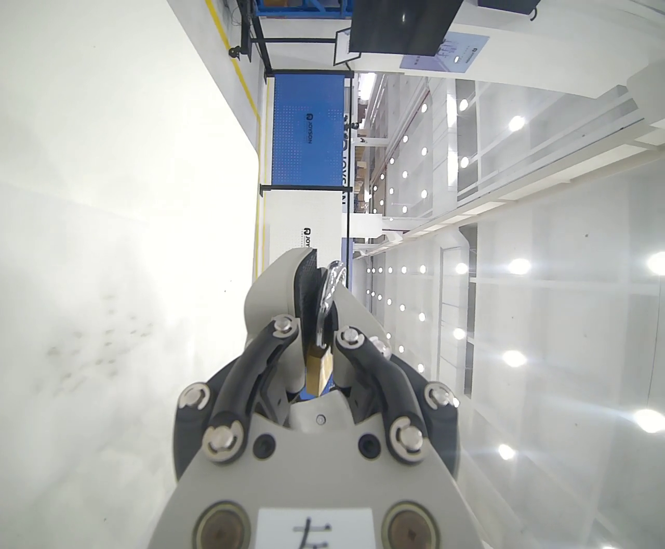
Query: Would you say the surface at column 543, row 43 or the surface at column 129, row 360 is farther from the camera?
Result: the surface at column 543, row 43
Query: How much distance separates the camera from the surface at column 482, row 16? No need to be exact.
Result: about 2.1 meters
Query: In this picture, how far from the camera is the surface at column 546, row 469? No need to be exact.
Result: about 4.5 meters
